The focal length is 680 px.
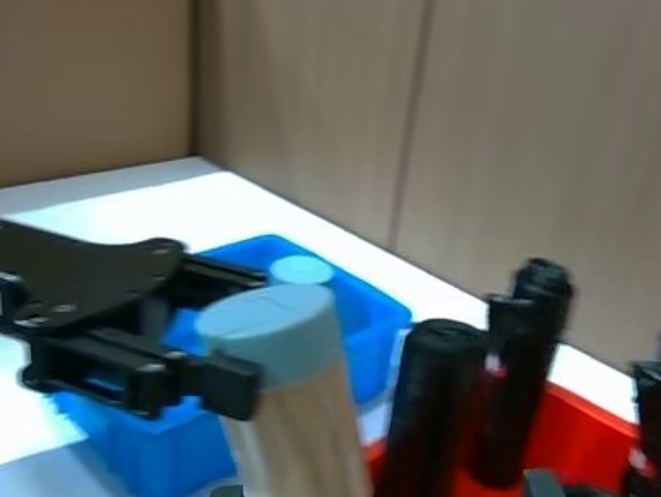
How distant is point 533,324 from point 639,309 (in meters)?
0.239

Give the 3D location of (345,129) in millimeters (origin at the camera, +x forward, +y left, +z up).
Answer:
(789, -18, 137)

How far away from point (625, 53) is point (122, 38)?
600 millimetres

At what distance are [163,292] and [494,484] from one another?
29.4 cm

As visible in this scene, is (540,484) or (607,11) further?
(607,11)

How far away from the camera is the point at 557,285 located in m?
0.394

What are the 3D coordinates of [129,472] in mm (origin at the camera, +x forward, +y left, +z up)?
(409, 122, -136)

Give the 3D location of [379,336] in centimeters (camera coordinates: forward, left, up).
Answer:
(49.4, -3.6, -6.5)

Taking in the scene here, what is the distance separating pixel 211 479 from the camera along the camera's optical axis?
431mm

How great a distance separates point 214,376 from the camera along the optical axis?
20.7 centimetres

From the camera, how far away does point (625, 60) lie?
54.5 centimetres

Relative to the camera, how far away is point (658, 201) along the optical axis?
54.9cm

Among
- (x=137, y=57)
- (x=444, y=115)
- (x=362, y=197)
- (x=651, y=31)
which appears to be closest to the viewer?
(x=651, y=31)

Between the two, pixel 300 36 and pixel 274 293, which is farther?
pixel 300 36

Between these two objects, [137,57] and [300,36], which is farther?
[137,57]

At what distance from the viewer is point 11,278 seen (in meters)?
0.236

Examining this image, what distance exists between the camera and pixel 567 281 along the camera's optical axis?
396mm

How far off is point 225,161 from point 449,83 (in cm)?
40.0

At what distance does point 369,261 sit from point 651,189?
0.314 m

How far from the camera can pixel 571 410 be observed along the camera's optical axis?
0.434 meters

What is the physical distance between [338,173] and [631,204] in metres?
0.354

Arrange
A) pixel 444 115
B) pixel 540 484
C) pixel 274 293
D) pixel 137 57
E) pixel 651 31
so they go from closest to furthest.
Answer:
pixel 540 484 < pixel 274 293 < pixel 651 31 < pixel 444 115 < pixel 137 57

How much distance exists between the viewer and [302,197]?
0.872m
